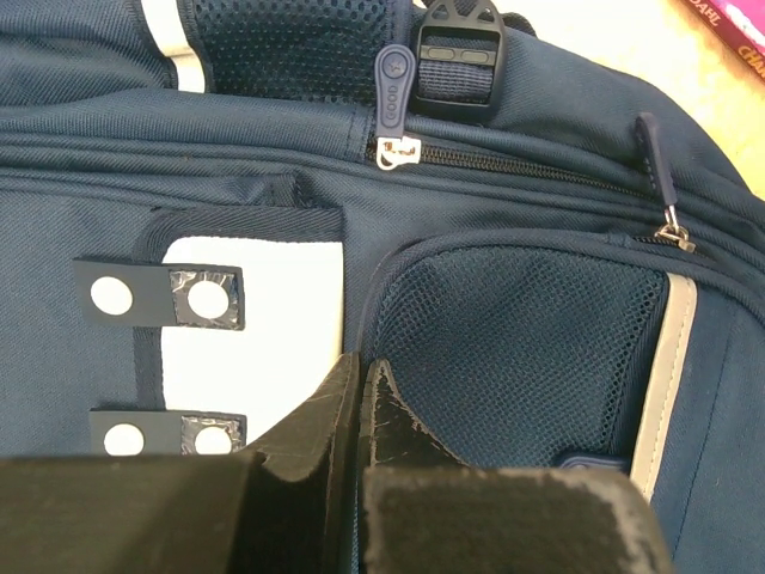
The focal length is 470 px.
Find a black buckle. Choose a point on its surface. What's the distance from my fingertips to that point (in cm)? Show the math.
Where the fingertips would meet: at (364, 368), depth ≈ 14.8 cm
Black buckle: at (487, 59), depth ≈ 15.0 cm
Ahead = object depth − fingertip depth = 15.0 − 14.8 = 0.2 cm
Right of the fingertips ≈ 4.0 cm
Down from the fingertips ≈ -10.0 cm
Total distance = √(ahead² + right² + down²) = √(0.2² + 4.0² + (-10.0)²) = 10.8 cm
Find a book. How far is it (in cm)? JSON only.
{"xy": [736, 20], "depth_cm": 20.3}
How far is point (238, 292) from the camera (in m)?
0.157
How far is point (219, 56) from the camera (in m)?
0.147
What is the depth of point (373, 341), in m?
0.145
